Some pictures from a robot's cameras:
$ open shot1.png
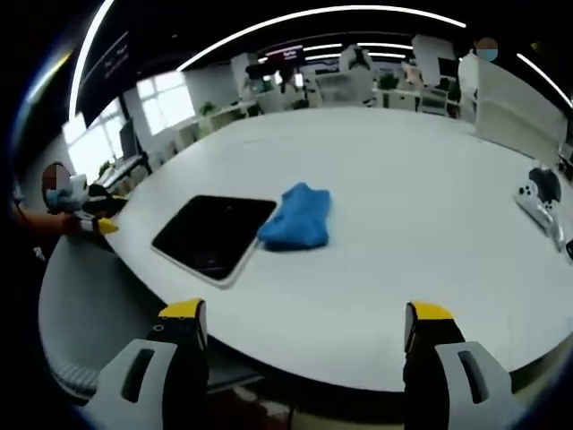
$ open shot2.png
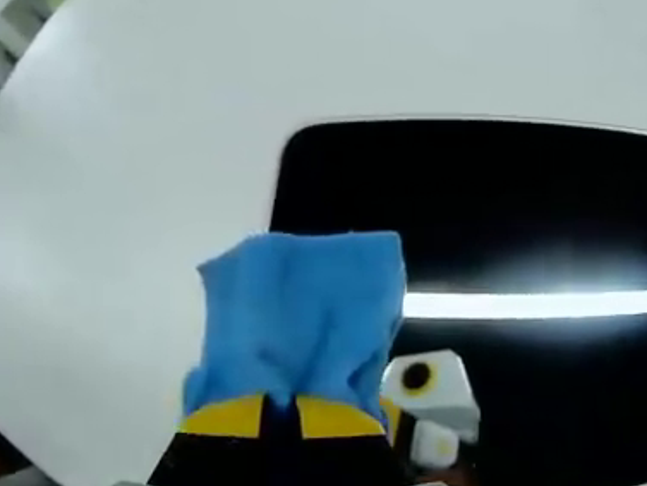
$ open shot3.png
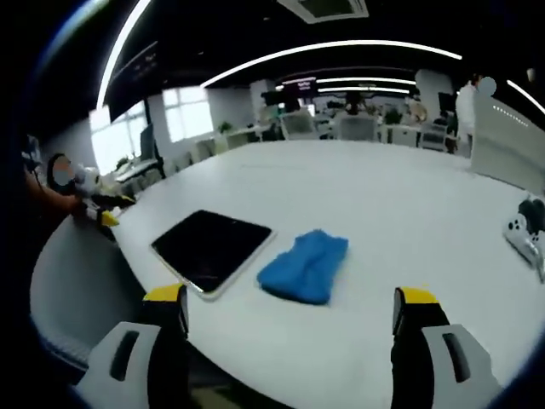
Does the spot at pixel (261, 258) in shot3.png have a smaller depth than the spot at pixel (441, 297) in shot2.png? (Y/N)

N

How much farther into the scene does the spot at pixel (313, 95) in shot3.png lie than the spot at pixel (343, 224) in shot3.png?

2.32 m

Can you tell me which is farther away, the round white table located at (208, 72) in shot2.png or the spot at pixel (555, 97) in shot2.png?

the round white table located at (208, 72) in shot2.png

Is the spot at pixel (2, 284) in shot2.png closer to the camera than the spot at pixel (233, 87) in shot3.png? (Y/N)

Y

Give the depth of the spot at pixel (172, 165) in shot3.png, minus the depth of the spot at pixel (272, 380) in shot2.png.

4.02 m

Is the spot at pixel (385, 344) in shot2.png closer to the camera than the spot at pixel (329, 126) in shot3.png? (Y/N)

Y

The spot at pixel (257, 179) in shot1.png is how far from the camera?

0.40 m

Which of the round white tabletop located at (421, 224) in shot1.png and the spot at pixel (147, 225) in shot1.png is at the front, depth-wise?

the round white tabletop located at (421, 224) in shot1.png

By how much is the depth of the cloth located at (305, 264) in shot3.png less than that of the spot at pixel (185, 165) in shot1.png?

0.44 m

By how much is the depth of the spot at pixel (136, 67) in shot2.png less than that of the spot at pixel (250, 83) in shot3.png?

5.19 m

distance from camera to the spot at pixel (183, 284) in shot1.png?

0.22 m

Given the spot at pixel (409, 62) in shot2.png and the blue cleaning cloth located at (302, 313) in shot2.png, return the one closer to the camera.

the blue cleaning cloth located at (302, 313) in shot2.png

